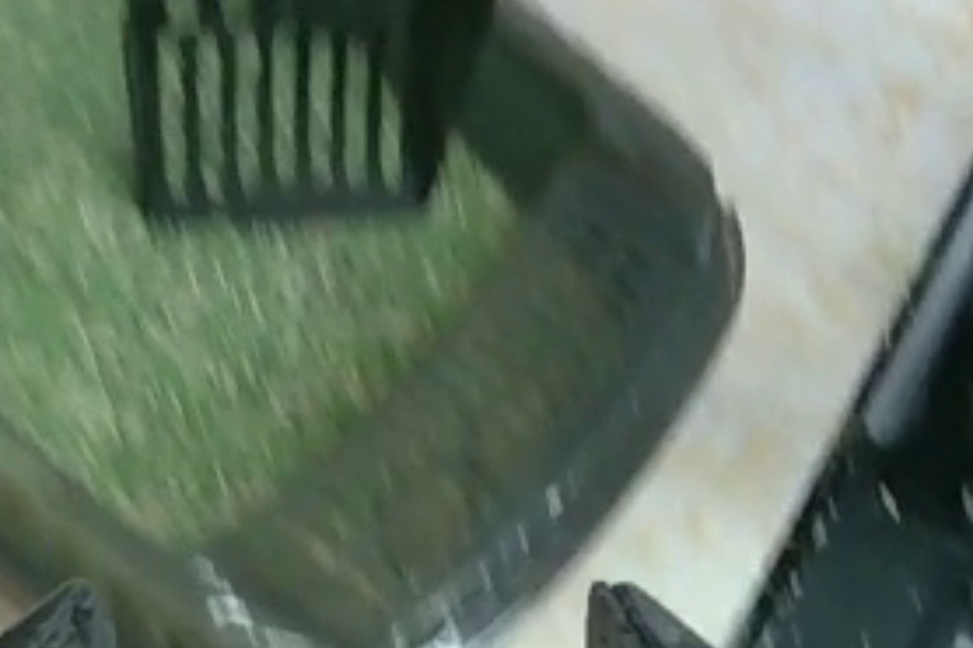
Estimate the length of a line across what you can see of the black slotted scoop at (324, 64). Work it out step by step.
True size ~ 9.9 cm
Opposite edges: (127, 64), (474, 64)
Apparent size = 474 - 127 = 347 px
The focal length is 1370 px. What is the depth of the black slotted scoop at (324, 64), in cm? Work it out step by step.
Depth = focal length * true size / apparent size = 1370 * 9.9 / 347 = 39.1 cm
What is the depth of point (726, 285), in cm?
42.5
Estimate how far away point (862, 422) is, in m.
0.512
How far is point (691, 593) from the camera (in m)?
0.470
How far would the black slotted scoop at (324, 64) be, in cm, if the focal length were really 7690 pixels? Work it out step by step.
Depth = focal length * true size / apparent size = 7690 * 9.9 / 347 = 219.4 cm
